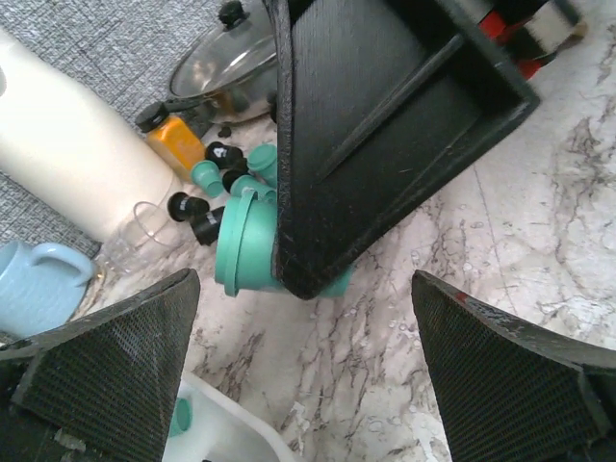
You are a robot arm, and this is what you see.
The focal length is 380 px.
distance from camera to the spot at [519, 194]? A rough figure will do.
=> I'd say 28 cm.
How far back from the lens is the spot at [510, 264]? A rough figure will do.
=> The spot at [510, 264] sits about 25 cm away.
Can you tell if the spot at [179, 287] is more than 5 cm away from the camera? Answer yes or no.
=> Yes
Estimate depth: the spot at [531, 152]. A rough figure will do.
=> I'd estimate 30 cm.
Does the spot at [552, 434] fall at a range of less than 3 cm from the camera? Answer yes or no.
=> No
